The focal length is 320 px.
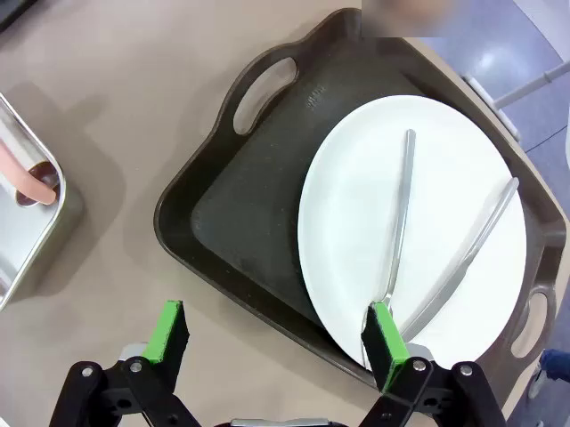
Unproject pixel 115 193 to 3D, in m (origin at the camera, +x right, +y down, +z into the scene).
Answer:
(-0.133, -0.020, 0.227)

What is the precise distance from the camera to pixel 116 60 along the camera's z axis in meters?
0.237

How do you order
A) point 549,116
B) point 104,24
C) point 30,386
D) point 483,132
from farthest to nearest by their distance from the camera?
point 549,116 → point 483,132 → point 104,24 → point 30,386

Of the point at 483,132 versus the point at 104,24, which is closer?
the point at 104,24

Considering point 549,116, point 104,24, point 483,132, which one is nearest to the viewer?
point 104,24

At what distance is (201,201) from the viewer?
0.241 metres

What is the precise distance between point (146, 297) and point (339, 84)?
0.810ft

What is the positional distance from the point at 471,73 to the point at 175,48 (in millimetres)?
1633

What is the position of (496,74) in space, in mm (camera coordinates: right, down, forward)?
(1167, -806, 1390)

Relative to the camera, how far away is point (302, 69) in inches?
10.65

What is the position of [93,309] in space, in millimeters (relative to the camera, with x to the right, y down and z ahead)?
(-150, 70, 214)

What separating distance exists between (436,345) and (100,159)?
328 millimetres

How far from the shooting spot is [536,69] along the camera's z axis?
1480 mm

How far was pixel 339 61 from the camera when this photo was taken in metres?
0.281

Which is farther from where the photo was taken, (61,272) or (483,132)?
(483,132)

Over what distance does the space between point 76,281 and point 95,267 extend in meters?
0.022

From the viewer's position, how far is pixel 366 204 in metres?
0.261

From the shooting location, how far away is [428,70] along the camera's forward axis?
11.32 inches

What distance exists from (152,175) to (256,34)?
0.530ft

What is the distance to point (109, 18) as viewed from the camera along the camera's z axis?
239 millimetres

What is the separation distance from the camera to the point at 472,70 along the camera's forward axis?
1.349 metres

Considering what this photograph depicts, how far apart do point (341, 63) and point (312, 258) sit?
187 mm

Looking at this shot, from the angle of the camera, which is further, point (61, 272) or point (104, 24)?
point (104, 24)
